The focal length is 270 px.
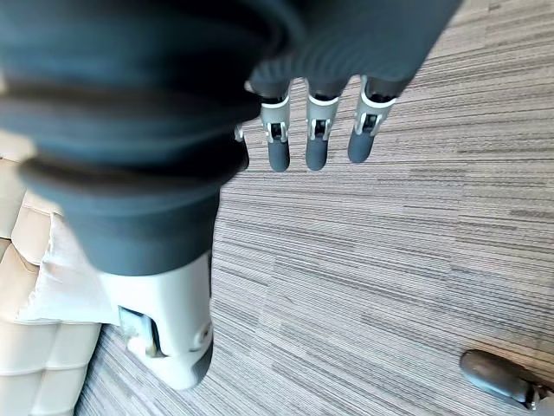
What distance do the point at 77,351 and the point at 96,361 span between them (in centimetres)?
9.3

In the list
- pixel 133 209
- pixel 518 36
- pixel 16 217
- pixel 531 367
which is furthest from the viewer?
pixel 16 217

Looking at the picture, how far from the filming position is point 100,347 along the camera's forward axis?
1228 millimetres

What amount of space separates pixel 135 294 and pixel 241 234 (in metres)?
0.866

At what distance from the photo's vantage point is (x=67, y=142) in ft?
0.165

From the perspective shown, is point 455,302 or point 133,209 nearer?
point 133,209

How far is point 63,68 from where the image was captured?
0.146ft

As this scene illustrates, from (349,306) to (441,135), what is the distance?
453 millimetres

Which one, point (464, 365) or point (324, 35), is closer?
point (324, 35)

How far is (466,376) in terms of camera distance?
0.517m

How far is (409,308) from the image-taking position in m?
0.595

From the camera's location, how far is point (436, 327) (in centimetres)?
56.2

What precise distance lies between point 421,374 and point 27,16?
717mm

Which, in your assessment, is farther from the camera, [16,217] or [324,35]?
[16,217]

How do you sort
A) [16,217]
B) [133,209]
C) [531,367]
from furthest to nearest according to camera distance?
[16,217]
[531,367]
[133,209]

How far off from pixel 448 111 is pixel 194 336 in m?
0.761

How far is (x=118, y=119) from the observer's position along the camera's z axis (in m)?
0.047

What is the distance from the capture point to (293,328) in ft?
2.441

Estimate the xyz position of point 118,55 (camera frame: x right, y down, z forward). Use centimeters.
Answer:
(-2.2, -2.5, 4.2)

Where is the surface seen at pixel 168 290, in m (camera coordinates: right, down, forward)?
(-0.023, 0.016, 0.065)

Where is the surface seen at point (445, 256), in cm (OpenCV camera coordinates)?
(38.1, 7.3, 57.8)

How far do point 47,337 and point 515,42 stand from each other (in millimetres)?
1731

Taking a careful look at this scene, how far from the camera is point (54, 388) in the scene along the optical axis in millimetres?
1131
